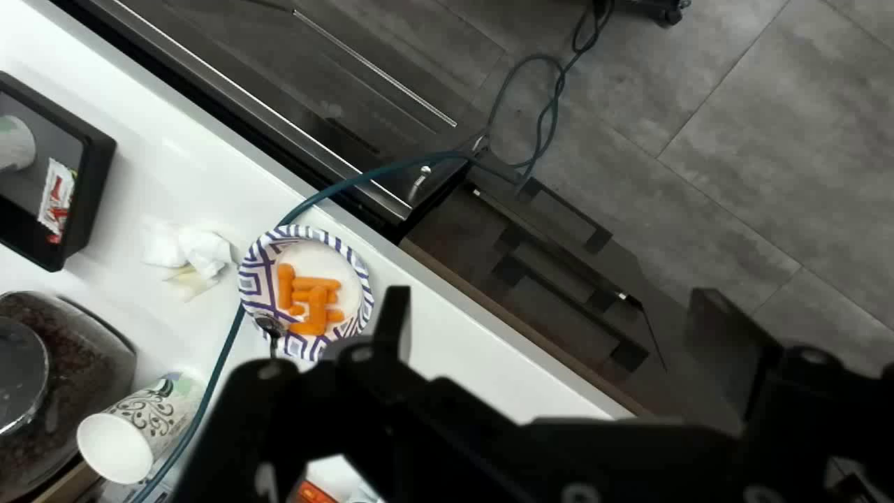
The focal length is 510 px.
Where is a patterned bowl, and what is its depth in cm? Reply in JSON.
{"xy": [299, 245], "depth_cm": 54.8}
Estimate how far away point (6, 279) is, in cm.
64.8
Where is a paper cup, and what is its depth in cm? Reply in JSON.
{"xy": [128, 434], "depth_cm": 53.2}
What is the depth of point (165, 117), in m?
0.533
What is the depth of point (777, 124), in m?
1.191
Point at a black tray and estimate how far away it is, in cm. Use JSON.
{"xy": [70, 140], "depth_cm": 54.0}
